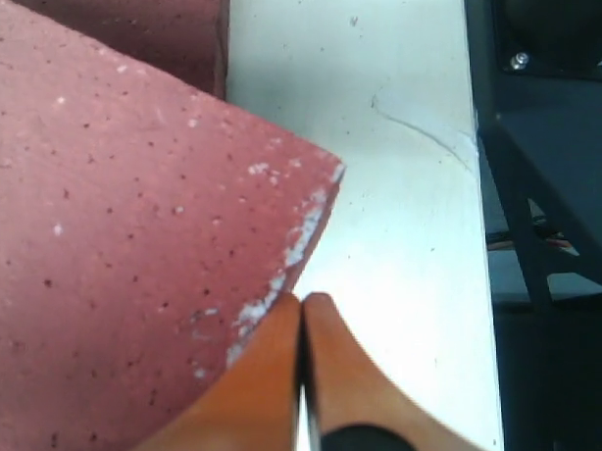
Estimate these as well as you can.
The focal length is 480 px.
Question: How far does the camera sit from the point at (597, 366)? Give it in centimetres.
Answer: 38.0 cm, roughly.

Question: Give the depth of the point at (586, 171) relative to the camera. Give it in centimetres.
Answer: Depth: 27.0 cm.

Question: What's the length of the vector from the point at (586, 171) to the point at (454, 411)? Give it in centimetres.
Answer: roughly 15.0 cm

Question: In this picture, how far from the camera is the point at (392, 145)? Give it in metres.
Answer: Roughly 0.270 m from the viewpoint.

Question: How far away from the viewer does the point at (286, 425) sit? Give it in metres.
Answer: Somewhere near 0.066 m.

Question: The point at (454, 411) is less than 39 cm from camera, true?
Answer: Yes.

